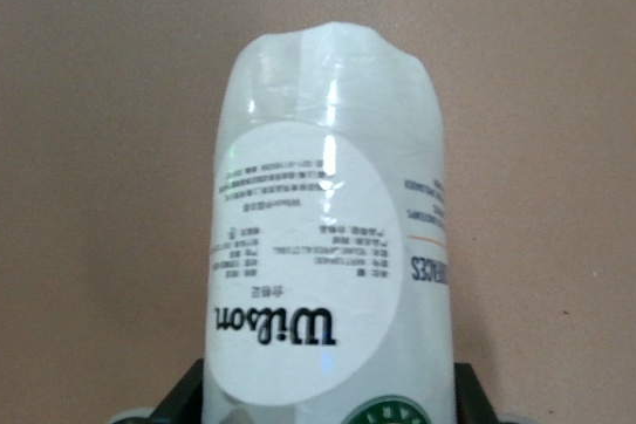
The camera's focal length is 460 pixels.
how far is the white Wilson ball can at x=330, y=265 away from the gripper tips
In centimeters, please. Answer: about 8.1 centimeters
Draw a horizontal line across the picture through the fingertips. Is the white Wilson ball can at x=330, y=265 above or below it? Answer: above
